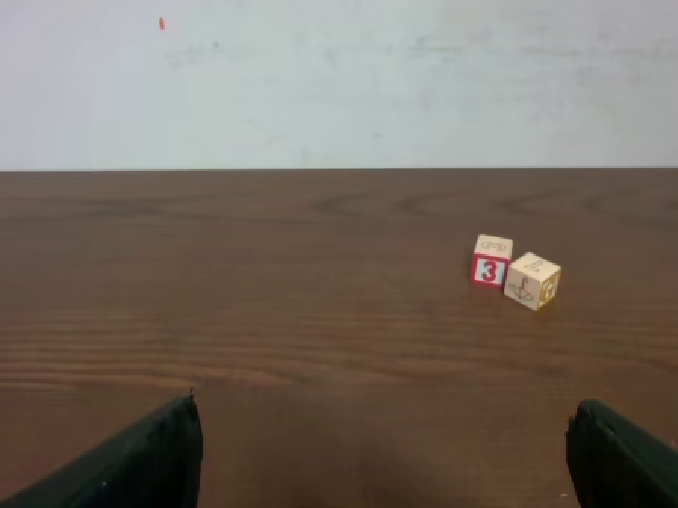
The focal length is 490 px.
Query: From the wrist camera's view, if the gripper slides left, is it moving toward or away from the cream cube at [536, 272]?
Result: away from
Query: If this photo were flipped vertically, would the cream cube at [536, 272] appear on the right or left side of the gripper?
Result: right
